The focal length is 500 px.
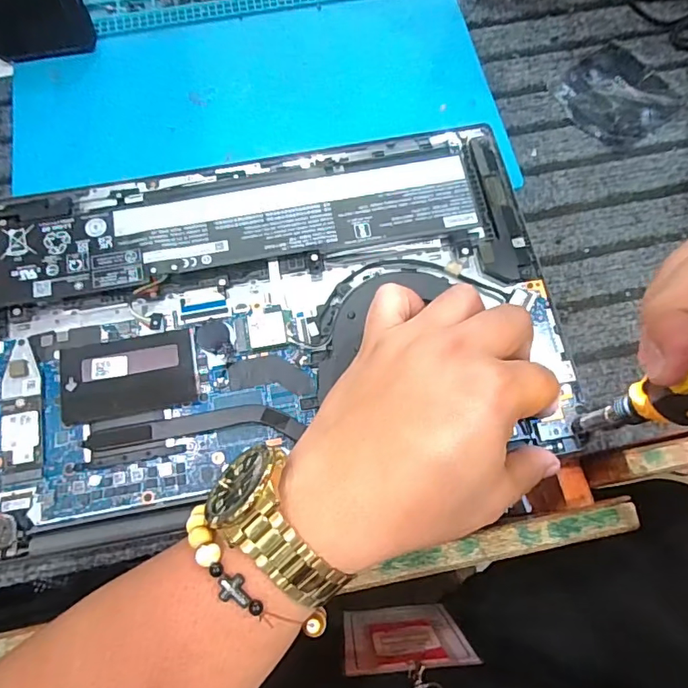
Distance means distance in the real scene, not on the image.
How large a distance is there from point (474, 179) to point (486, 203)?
0.068 ft

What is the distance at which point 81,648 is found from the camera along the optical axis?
8.01 inches

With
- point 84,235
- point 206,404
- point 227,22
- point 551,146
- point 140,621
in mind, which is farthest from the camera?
point 227,22

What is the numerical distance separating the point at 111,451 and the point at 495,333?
21.9 cm

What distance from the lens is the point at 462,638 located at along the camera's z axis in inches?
14.42

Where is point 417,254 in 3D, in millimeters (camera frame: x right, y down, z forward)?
(48, -57, 330)

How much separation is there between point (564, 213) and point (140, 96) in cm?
32.1

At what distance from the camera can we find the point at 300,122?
0.378 m

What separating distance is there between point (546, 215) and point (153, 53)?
321 millimetres

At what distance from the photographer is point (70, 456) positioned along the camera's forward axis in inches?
11.03

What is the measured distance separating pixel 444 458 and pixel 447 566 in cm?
11.4

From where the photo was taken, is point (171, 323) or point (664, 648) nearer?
point (171, 323)

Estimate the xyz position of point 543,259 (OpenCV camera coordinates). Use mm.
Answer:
(134, -55, 340)

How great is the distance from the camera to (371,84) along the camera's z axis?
392mm

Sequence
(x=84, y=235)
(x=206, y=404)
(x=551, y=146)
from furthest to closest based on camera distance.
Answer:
(x=551, y=146), (x=84, y=235), (x=206, y=404)

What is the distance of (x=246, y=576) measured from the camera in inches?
7.74

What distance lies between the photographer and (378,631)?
39.5 centimetres

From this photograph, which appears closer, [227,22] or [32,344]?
[32,344]

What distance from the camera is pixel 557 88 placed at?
0.389 meters

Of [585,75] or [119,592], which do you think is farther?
[585,75]

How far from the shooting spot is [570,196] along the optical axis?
35.7 centimetres

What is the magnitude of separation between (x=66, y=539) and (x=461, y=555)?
0.220m

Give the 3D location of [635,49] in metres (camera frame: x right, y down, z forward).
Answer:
(0.225, -0.225, 0.402)
